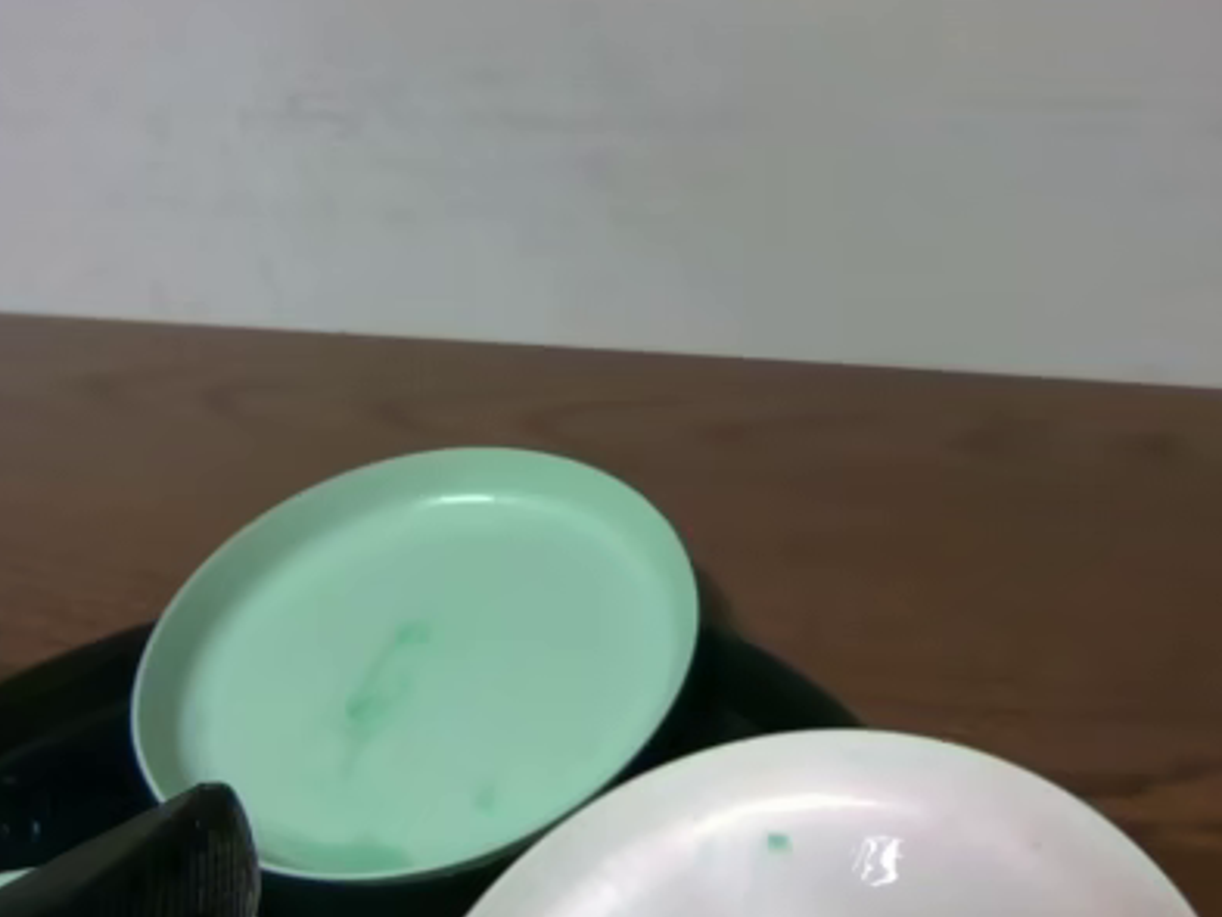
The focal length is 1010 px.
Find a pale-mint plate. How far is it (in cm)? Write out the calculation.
Location: (421, 648)
Edge pixels: (142, 756), (691, 573)
Size in pixels = √((691 - 142)² + (756 - 573)²) = 579 px
Actual size ≈ 18.0 cm
Depth = focal length × actual size / size in pixels = 1010 × 18.0 / 579 = 31.4 cm
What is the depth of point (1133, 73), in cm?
49.4
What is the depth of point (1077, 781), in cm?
32.0
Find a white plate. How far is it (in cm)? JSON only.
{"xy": [837, 896], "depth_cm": 26.8}
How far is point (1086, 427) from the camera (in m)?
0.53
